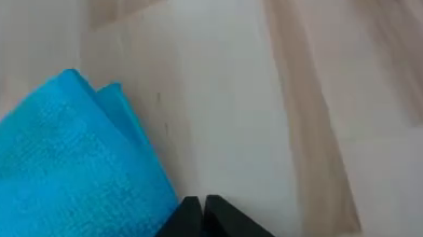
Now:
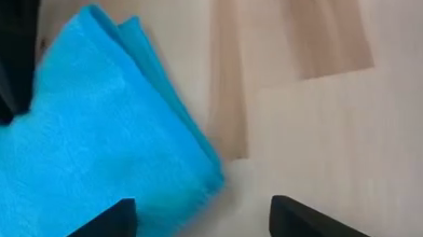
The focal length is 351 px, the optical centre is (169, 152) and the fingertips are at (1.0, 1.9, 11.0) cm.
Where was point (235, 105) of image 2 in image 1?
[328, 158]
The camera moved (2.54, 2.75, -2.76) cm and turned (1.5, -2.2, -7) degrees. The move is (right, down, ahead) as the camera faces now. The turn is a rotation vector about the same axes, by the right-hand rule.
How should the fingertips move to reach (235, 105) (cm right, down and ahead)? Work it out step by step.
Same point in image 1: (328, 158)
Lens distortion: small
Corrected for the turn = (328, 158) rotated by (-1.5, 2.2, 7) degrees = (342, 188)
Disparity in x = 342 - 235 = 107 px
Pixels from centre = 342 - 169 = 173 px
Depth = (focal length * move right - pixels from centre * move ahead) / disparity = (351 * 2.54 - 173 * (-2.76)) / 107 = (891.54 - (-477.48)) / 107 = 1369.02 / 107 = 12.8 cm
Right of the camera = (x - centre x) * depth / focal length = (235 - 169) * 12.8 / 351 = 2.4 cm
Down from the camera = (y - centre y) * depth / focal length = (105 - 152) * 12.8 / 351 = -1.7 cm
From the fingertips = (right, down, depth) - fingertips = (2.4, -1.7, 12.8) - (1.0, 1.9, 11.0) = (1.4, -3.6, 1.8) cm
If I closed now, would that point be between the fingertips? no
